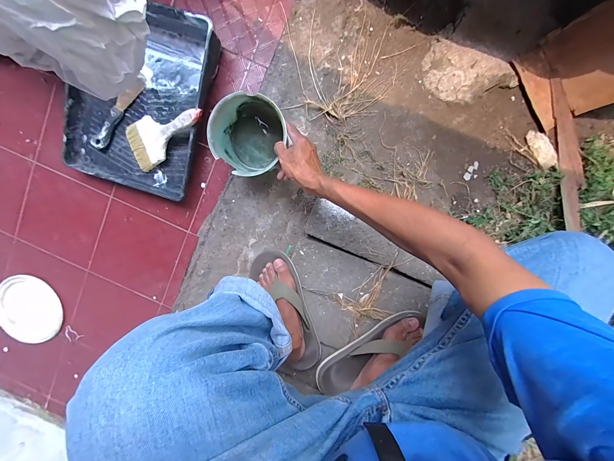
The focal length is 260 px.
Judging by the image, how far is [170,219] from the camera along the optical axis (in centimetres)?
62.6

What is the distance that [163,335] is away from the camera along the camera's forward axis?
197mm

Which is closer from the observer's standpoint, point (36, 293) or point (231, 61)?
point (231, 61)

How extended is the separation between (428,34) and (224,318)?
0.662 meters

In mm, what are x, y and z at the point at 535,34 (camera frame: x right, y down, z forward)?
(448, -385, 514)

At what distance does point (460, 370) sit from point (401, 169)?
401mm

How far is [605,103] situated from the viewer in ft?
1.682

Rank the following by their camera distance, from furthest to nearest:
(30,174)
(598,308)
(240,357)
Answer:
(30,174) → (598,308) → (240,357)

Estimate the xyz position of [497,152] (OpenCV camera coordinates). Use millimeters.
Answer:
(416, -171, 570)

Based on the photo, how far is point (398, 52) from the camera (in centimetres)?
55.2

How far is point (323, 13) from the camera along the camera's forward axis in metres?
0.531

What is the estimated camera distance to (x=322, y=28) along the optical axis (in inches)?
21.05

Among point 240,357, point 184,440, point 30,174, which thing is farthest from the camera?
point 30,174

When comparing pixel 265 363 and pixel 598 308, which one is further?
pixel 598 308

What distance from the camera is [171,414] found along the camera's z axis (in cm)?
15.9

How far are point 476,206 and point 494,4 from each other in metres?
0.392

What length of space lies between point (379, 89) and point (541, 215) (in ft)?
1.461

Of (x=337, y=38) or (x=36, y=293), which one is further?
(x=36, y=293)

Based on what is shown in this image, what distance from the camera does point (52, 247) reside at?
665 mm

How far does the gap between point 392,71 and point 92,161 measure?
69.8 cm

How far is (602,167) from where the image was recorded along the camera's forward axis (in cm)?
53.9

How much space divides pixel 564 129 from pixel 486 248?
49.0 centimetres

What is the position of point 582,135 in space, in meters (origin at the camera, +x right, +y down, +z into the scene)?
(0.592, -0.204, 0.561)
